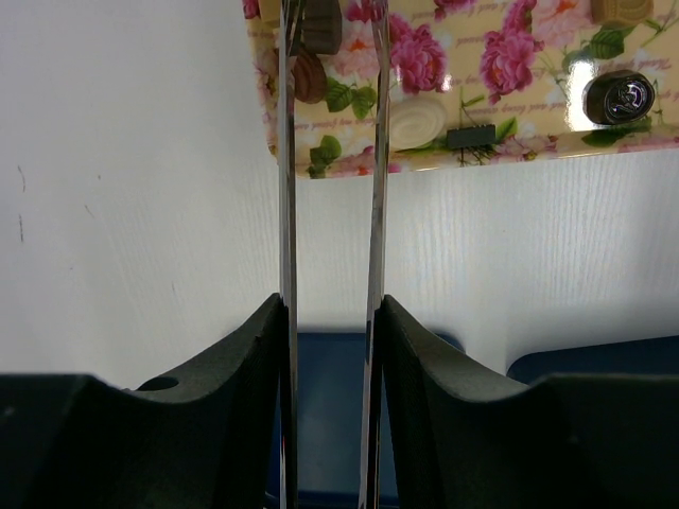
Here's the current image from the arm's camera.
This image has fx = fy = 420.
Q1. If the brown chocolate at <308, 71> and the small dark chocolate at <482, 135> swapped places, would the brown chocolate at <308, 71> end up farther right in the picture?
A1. Yes.

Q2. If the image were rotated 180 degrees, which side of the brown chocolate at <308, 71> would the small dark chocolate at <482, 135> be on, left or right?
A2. Left.

